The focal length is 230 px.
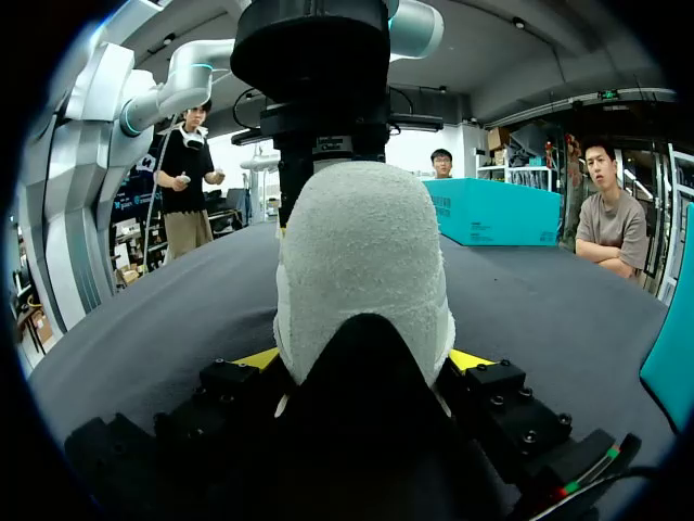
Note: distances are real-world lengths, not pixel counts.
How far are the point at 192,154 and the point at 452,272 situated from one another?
1662 mm

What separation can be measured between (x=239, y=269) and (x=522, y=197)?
1.885 ft

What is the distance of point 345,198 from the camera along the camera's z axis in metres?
0.069

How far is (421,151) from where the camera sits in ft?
14.068

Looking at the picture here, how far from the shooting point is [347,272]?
7.0 cm

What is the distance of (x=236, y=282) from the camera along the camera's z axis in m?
0.275

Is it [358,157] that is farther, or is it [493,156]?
[493,156]

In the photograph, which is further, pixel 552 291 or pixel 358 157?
pixel 552 291

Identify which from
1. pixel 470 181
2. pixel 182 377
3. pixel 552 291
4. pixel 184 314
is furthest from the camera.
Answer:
pixel 470 181

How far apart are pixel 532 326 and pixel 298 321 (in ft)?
0.659

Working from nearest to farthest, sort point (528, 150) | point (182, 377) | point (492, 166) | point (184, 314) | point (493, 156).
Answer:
1. point (182, 377)
2. point (184, 314)
3. point (528, 150)
4. point (492, 166)
5. point (493, 156)

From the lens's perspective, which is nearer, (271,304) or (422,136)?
(271,304)

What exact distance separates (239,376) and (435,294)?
0.075 m

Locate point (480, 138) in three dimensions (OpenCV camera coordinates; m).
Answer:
(2.707, -2.982, 4.173)

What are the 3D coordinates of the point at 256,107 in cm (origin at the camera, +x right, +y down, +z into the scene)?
(-244.4, -361.3, 382.5)

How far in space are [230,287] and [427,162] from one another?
488.5cm

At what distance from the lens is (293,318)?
74 millimetres

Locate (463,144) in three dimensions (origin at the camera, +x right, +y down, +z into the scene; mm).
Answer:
(2228, -2736, 4238)

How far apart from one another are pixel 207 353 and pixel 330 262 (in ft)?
0.492

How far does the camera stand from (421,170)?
3961mm

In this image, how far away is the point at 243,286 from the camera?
0.266 m

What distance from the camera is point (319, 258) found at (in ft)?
0.232

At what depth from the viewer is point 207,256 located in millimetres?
409
